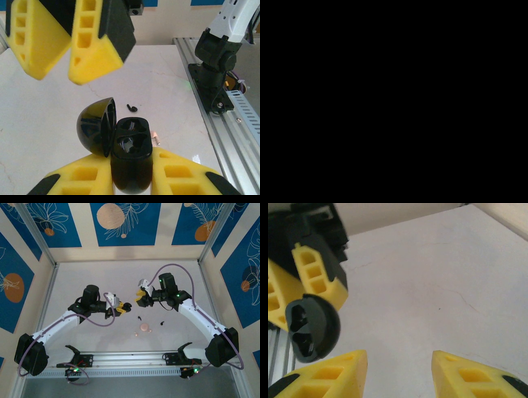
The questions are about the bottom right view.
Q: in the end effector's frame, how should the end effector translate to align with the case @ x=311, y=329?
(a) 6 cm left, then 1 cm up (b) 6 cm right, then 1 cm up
(a) 6 cm left, then 1 cm up
